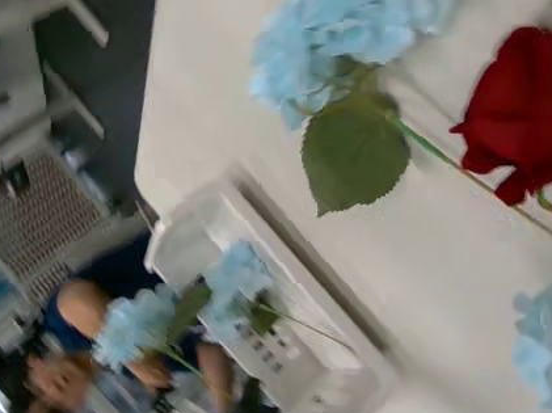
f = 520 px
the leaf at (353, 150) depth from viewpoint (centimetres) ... 39.8
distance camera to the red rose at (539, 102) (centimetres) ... 23.8
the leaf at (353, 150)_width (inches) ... 3.1
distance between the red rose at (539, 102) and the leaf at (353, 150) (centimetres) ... 17.1
